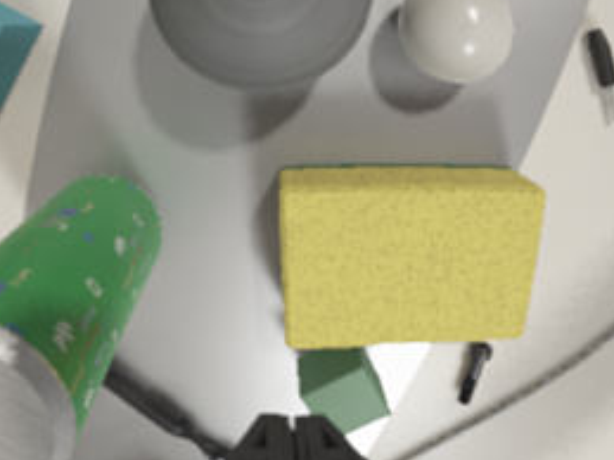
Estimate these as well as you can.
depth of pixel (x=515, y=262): 210mm.
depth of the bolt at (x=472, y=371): 260mm.
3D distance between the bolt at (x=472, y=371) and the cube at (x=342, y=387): 74mm.
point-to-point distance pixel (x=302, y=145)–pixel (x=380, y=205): 47mm.
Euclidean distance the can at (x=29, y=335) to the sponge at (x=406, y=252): 139mm.
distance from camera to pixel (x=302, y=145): 227mm.
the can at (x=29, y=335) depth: 108mm.
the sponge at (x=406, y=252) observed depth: 206mm.
